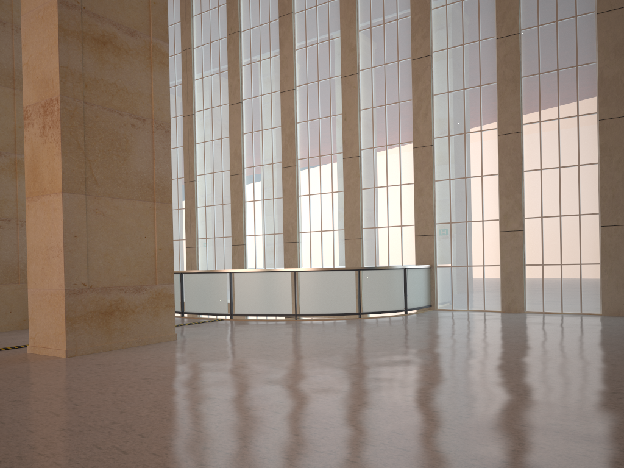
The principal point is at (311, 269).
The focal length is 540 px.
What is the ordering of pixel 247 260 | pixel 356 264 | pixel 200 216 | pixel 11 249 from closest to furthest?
pixel 11 249 → pixel 356 264 → pixel 247 260 → pixel 200 216

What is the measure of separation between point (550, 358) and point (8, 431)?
9.01 meters

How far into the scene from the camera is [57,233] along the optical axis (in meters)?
11.6

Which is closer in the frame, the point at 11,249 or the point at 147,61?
the point at 147,61

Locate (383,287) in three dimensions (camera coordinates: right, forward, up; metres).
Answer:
(2.49, 18.76, -0.63)

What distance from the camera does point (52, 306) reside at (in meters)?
11.7

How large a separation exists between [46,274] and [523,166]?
1577 centimetres

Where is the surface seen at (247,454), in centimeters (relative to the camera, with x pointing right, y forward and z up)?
(-64, 535, -183)

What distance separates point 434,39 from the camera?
2106 cm

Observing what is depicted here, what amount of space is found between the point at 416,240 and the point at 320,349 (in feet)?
35.3

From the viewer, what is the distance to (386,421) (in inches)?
251

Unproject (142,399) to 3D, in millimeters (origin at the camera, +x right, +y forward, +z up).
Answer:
(-2410, 7686, -1854)

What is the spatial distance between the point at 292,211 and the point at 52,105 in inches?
555

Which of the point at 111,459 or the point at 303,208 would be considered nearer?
the point at 111,459

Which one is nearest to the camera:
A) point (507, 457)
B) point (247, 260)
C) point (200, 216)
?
point (507, 457)

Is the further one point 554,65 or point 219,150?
point 219,150

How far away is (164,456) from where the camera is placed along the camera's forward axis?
210 inches

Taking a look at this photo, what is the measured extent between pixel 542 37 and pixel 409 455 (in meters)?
18.3

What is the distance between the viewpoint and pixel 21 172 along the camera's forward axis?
17.3m

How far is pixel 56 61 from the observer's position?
11485 mm

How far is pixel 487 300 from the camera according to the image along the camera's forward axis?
20083mm

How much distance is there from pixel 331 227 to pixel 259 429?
59.6 feet

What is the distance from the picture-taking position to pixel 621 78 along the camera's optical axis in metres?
17.4
